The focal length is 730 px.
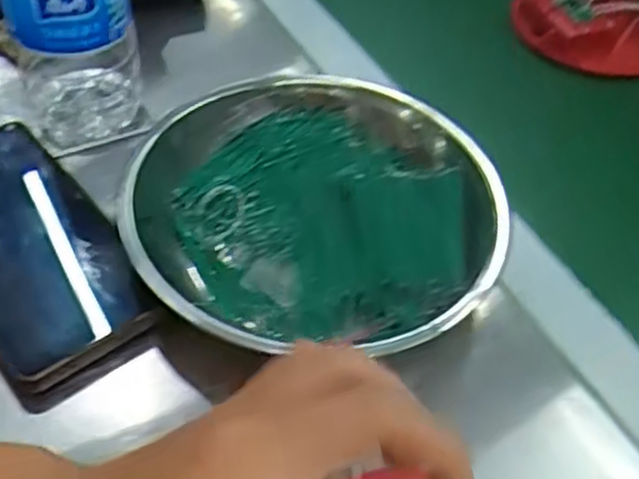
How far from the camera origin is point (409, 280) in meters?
0.356

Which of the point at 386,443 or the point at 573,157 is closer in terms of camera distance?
the point at 386,443

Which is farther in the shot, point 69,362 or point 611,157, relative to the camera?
point 611,157

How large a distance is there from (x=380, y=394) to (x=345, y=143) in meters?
0.221

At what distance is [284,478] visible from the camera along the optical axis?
207mm

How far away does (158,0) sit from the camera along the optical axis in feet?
1.743

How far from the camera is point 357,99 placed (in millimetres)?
442

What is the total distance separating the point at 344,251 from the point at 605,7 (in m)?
0.329

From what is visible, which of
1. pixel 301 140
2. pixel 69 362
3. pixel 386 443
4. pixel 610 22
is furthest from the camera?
pixel 610 22

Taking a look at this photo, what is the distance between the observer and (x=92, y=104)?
433mm

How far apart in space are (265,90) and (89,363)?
191 mm

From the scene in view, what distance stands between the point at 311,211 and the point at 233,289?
6.0cm

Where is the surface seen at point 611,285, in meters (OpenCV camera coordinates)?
(0.243, 0.038, 0.604)

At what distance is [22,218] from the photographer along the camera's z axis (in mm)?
365

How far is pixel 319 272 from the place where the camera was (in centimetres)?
36.5

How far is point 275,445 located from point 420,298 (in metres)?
0.152

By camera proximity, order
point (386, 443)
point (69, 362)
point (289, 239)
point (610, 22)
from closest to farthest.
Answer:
point (386, 443), point (69, 362), point (289, 239), point (610, 22)

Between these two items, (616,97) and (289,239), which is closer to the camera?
(289,239)

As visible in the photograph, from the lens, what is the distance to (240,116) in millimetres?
421

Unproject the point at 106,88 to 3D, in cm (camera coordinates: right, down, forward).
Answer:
(-13.2, -9.4, 45.0)

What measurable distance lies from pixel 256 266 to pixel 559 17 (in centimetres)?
31.9

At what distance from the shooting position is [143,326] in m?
0.339

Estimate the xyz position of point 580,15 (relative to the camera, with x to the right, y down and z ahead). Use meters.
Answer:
(0.195, -0.167, 0.538)
